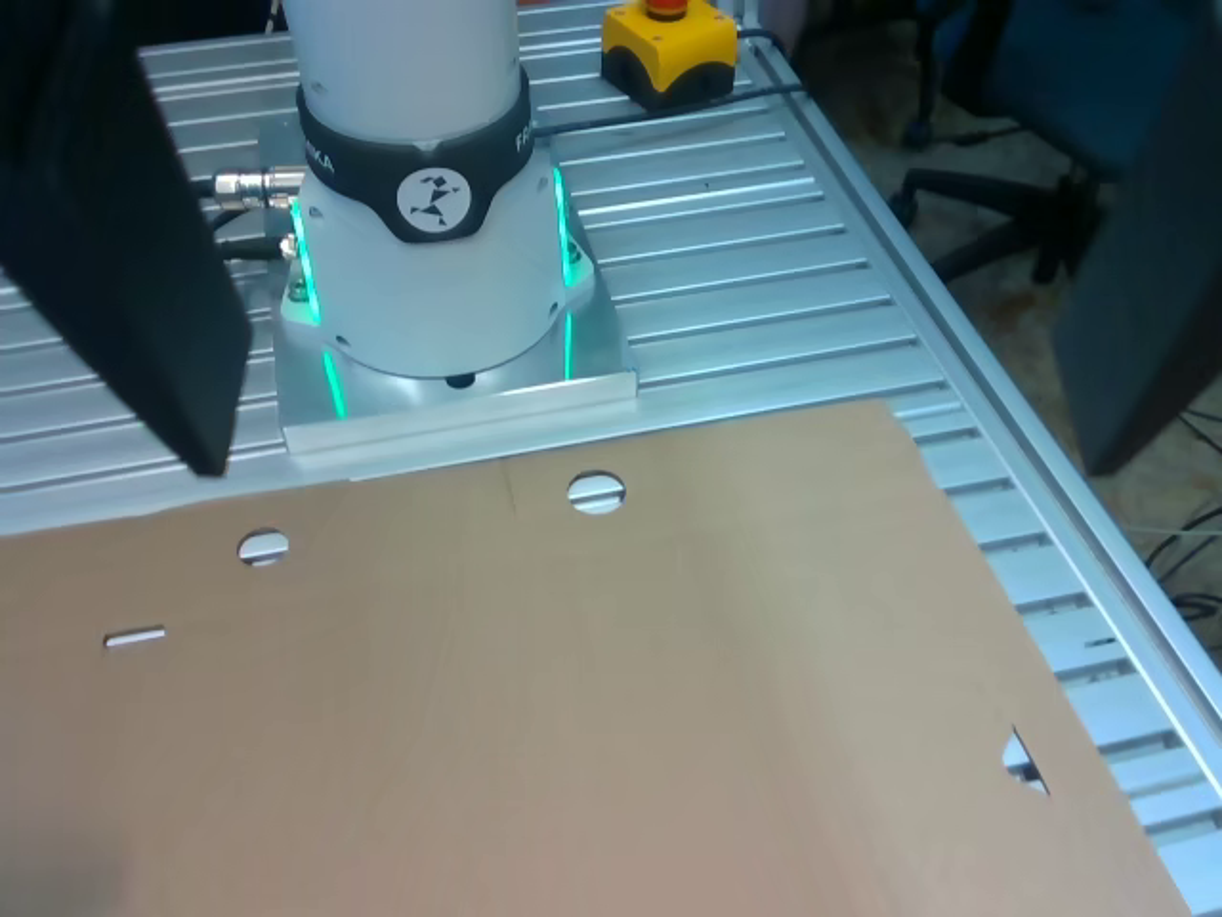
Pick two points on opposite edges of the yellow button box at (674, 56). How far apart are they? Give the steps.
Real size: about 10.5 cm
Edges: (602, 56), (736, 56)
Apparent size = 736 - 602 = 134 px
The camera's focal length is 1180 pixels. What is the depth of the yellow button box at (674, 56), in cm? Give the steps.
Distance = focal length * real size / apparent size = 1180 * 10.5 / 134 = 92.5 cm
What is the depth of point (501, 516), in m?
0.618
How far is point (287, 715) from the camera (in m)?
0.533
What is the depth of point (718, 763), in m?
0.519
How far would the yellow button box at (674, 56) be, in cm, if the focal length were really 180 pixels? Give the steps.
Distance = focal length * real size / apparent size = 180 * 10.5 / 134 = 14.1 cm
